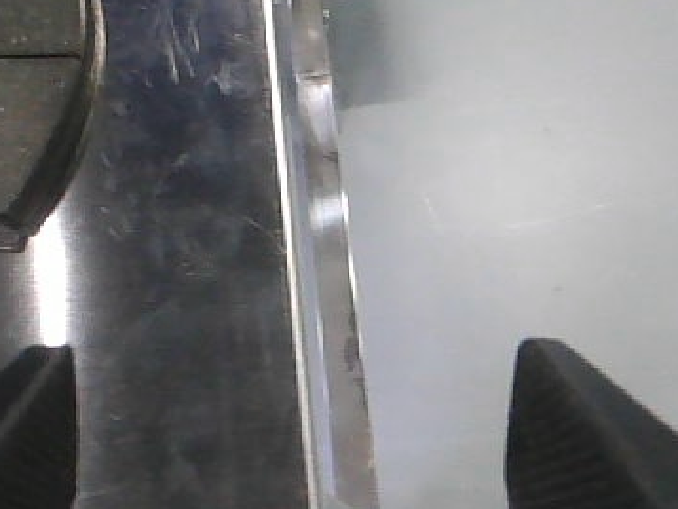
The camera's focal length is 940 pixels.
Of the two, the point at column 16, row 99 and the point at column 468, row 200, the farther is the point at column 468, row 200.
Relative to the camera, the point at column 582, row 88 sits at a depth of 102.6 cm.
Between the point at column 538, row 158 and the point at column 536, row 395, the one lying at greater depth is the point at column 538, row 158.
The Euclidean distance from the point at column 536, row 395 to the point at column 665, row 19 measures 116.2 cm.
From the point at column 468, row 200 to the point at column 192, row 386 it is 76.5 cm.
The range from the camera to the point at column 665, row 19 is 116.5 cm.
